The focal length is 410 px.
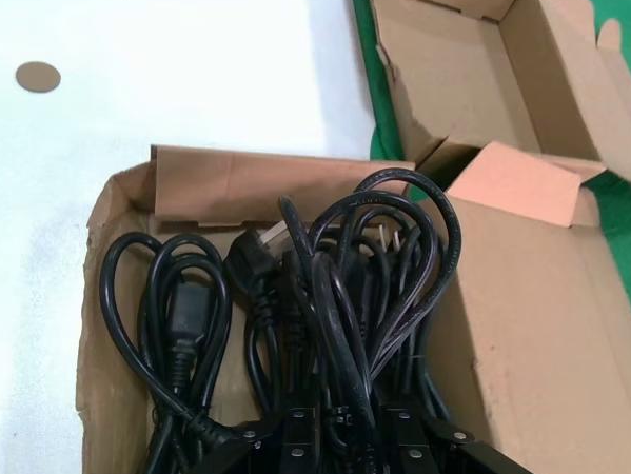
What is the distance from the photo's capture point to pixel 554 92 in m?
0.420

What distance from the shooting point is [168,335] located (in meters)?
0.228

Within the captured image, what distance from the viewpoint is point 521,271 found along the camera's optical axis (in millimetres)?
330

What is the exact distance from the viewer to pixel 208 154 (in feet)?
0.764

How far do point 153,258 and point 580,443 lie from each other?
1.055ft

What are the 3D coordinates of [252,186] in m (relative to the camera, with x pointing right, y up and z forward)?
(-0.039, 0.031, 0.257)

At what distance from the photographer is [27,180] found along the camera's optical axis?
25.5 centimetres

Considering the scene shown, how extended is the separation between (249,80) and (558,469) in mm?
364

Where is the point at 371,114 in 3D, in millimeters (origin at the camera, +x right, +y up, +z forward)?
(50, 111, 373)

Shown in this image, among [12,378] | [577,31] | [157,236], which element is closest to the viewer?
[12,378]

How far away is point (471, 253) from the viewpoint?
11.67 inches

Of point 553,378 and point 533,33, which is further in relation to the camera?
point 533,33

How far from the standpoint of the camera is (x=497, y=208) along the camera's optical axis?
346mm

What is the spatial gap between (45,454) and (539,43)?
1.791 ft

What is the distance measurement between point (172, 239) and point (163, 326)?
0.167ft

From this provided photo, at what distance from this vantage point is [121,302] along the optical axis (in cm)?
22.4

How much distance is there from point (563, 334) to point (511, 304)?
0.225 ft

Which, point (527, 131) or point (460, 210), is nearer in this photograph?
point (460, 210)

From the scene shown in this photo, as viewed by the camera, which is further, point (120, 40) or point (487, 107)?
point (487, 107)

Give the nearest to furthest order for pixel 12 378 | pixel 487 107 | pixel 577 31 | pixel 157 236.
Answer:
1. pixel 12 378
2. pixel 157 236
3. pixel 487 107
4. pixel 577 31

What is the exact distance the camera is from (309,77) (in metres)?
0.365

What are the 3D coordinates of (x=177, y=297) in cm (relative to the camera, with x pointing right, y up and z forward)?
(-7.9, -3.5, 23.7)

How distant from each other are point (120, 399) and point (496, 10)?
1.755 feet
